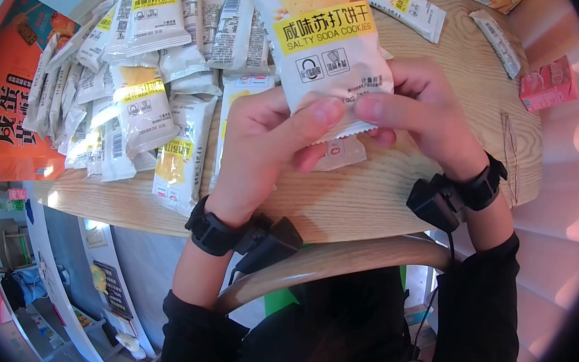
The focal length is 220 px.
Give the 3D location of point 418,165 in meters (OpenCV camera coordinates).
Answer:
(0.140, -0.013, 0.206)

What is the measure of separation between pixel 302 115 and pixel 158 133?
6.02 inches

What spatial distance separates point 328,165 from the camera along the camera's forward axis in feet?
0.680

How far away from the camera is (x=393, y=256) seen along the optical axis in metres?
0.224

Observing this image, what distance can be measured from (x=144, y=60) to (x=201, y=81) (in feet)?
0.225

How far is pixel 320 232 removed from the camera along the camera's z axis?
222 mm

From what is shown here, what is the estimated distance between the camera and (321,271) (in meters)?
0.230

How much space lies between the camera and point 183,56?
6.80 inches

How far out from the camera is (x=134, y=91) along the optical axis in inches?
6.35

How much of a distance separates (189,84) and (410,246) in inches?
12.56

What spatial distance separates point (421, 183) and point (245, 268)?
189 millimetres

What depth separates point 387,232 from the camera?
0.216 metres

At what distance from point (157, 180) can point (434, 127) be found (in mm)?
255

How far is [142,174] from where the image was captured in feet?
0.764

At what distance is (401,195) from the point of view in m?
0.211

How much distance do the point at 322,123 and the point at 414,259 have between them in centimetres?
22.1

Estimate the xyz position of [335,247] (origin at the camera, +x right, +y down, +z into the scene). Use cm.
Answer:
(5.5, 8.0, 25.0)

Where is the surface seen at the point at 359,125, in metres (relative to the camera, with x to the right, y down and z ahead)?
(0.041, -0.031, 0.118)
